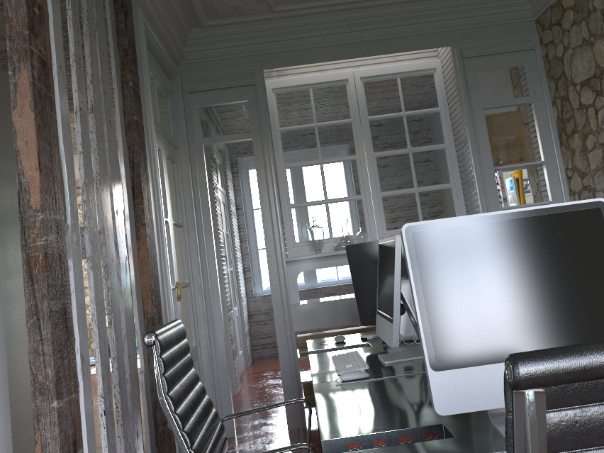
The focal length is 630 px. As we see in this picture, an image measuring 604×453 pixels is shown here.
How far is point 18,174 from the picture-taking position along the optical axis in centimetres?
180

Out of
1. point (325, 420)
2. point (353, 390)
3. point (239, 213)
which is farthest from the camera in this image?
point (239, 213)

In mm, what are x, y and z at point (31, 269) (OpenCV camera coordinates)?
(-766, 120, 1787)

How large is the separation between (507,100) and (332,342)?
8.47ft

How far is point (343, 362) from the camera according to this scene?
8.42 ft

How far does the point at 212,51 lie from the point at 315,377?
307cm

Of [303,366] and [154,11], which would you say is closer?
[154,11]

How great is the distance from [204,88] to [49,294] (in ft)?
10.5

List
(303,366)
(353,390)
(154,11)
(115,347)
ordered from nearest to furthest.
(353,390) → (115,347) → (154,11) → (303,366)

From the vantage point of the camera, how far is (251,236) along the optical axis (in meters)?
8.58

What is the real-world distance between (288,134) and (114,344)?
2929 mm

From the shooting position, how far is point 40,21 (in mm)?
1930

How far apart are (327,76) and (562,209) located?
12.7ft

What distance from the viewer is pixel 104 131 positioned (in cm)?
272

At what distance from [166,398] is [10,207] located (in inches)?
147

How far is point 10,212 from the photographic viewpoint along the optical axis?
16.1ft

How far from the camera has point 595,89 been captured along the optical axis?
13.5ft

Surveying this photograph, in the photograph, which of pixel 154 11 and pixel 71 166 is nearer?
pixel 71 166

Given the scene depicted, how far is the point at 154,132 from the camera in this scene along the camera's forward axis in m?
3.44

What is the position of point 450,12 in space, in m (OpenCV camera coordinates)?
(1.14, -1.65, 4.73)

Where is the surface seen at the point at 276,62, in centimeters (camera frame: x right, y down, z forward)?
(-19, -127, 477)

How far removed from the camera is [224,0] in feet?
13.8

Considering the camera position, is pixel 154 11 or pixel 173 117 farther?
pixel 173 117
